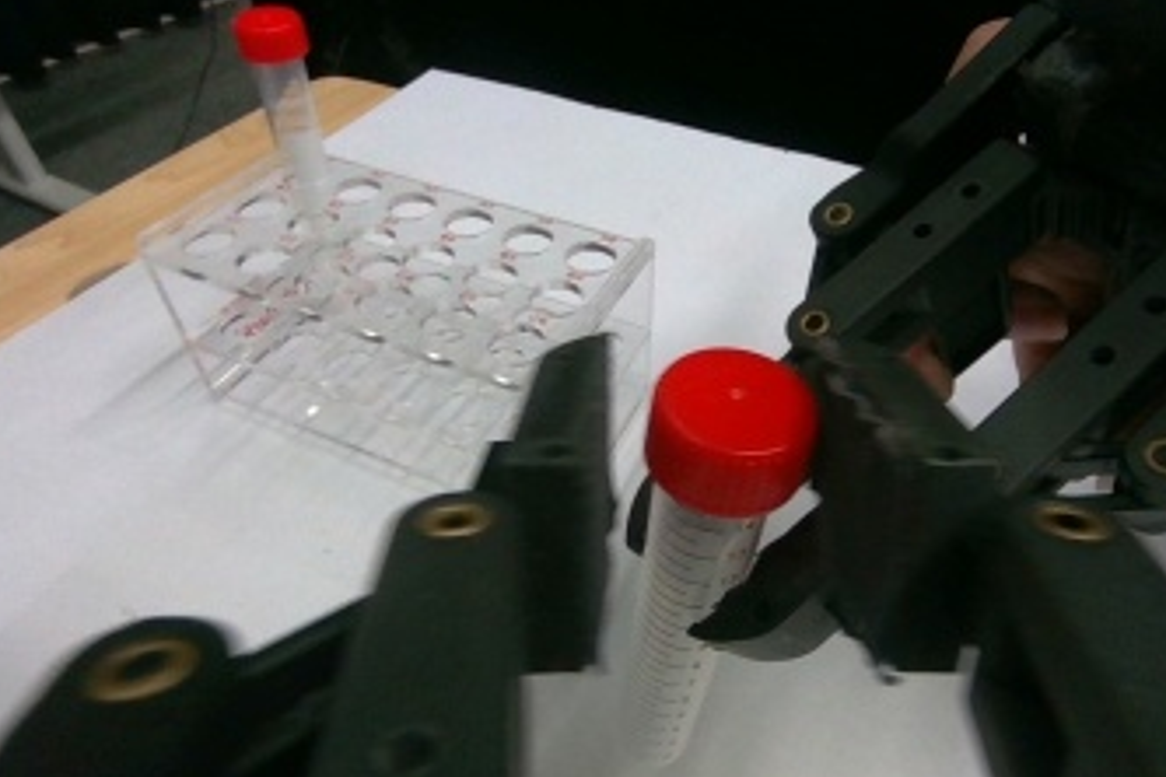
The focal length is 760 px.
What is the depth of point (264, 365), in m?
0.306
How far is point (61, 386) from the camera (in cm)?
30.0
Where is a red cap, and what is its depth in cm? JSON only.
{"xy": [730, 439], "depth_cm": 9.3}
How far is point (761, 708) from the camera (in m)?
0.219
